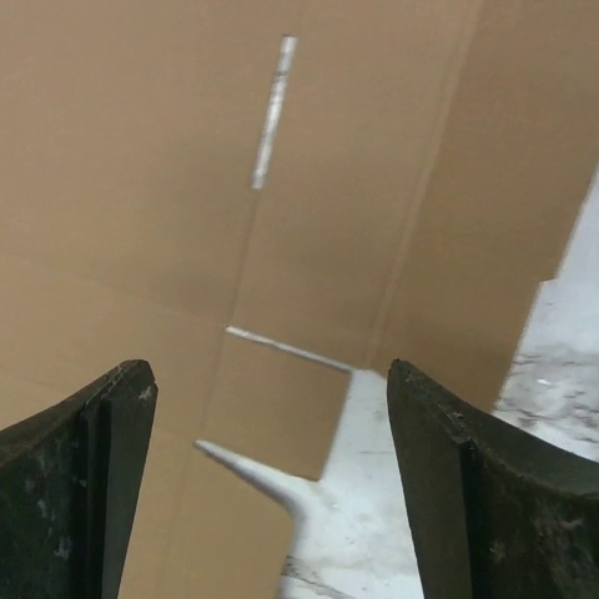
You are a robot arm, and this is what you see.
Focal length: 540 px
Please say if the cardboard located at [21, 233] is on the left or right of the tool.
Left.
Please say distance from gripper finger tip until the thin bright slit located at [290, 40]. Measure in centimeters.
13.3 centimeters.
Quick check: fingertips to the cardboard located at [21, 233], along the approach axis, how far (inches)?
4.2 inches.
